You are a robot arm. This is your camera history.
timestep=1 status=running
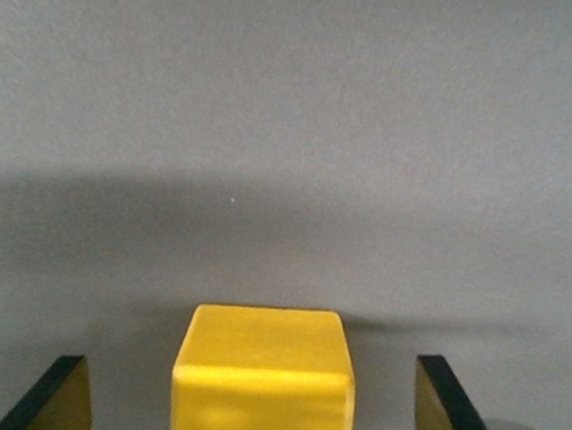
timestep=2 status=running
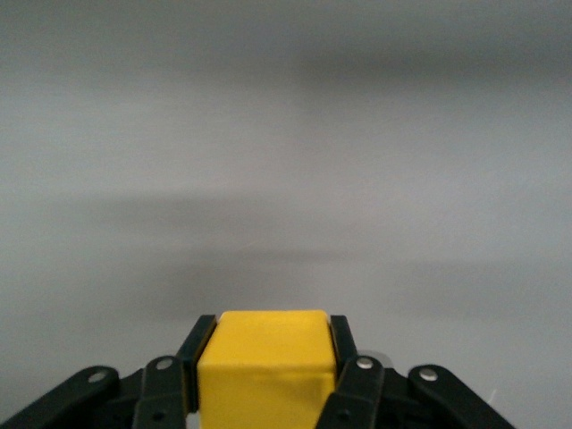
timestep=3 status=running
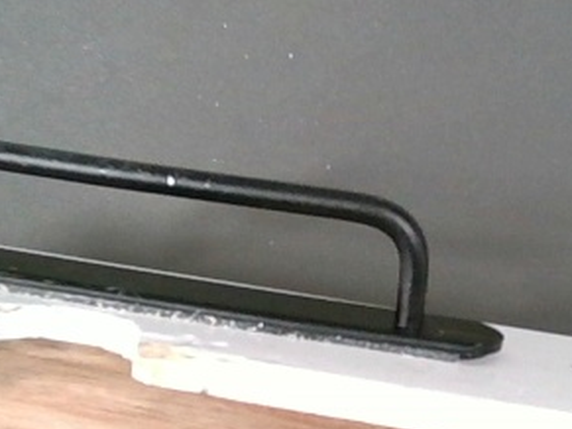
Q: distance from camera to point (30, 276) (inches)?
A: 7.7
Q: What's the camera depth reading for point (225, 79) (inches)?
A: 13.5
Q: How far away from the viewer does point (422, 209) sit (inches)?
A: 13.1
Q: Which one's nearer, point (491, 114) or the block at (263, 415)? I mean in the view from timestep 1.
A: block at (263, 415)
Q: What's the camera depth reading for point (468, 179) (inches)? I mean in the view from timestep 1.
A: 7.6
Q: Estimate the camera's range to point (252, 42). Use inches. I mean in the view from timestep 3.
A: 13.3
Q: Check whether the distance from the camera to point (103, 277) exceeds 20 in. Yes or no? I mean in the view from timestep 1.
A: No
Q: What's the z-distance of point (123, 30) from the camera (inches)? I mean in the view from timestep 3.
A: 13.7
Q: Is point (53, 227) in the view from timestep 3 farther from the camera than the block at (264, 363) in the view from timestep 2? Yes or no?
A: Yes
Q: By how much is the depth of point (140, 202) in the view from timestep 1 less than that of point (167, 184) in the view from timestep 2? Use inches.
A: 4.9
